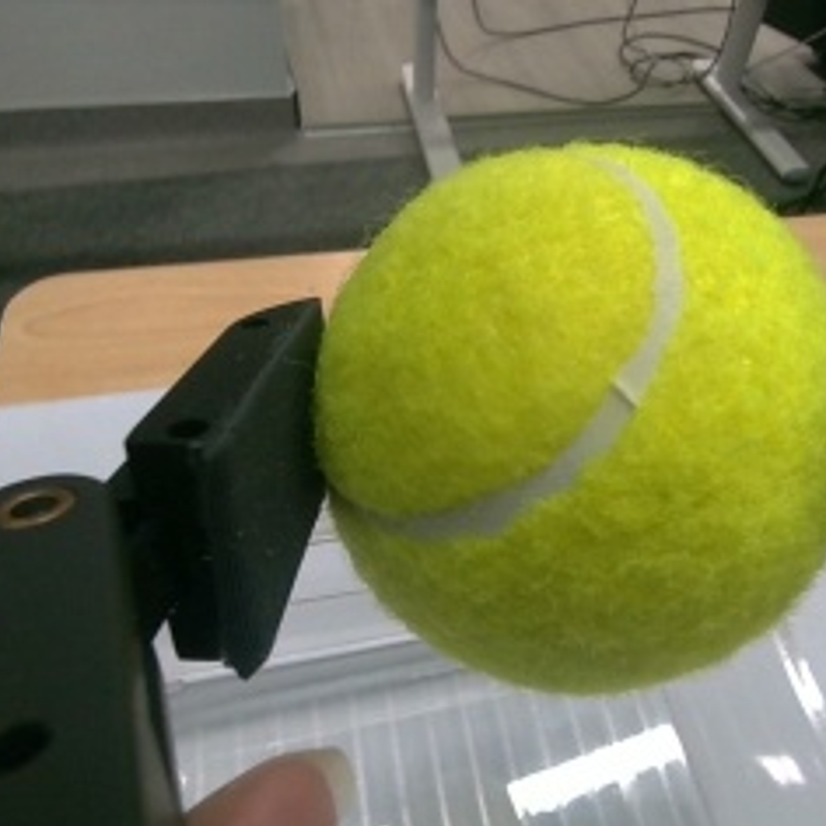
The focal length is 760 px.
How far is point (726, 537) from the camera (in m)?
0.080
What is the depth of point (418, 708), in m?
0.215
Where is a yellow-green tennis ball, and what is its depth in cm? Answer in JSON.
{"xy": [586, 390], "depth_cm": 7.8}
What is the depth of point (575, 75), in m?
1.945
